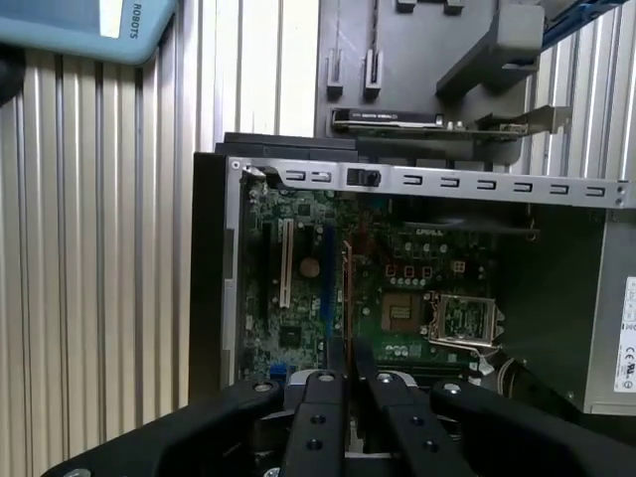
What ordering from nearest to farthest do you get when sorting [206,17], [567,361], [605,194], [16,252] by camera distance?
[605,194], [567,361], [206,17], [16,252]

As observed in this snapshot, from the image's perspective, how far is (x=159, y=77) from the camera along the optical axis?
387mm

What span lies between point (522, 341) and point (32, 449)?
1.708 feet

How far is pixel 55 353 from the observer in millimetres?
419

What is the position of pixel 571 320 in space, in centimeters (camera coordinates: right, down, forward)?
(18.1, 5.5, 27.8)

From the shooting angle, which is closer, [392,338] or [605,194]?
[605,194]

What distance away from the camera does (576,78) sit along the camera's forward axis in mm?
391

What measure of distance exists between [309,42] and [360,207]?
170 mm

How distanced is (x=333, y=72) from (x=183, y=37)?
15.3cm

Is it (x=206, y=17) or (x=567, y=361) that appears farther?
(x=206, y=17)

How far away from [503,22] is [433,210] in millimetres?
128

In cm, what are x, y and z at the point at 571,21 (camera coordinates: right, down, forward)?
(18.1, -15.9, 27.8)

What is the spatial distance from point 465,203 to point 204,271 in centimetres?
16.8

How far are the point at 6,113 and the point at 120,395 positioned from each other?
31.2cm

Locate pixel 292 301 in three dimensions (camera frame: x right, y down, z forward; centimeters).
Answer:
(-2.7, 5.9, 39.9)

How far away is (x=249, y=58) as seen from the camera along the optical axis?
38.6 cm

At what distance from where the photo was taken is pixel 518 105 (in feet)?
1.275

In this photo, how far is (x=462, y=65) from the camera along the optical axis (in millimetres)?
313

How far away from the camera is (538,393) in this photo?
419 millimetres

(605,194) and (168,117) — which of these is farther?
(168,117)

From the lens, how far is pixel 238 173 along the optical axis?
0.773 ft

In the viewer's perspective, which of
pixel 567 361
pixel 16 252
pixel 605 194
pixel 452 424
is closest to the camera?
pixel 452 424

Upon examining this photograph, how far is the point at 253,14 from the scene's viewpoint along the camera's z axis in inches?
15.05
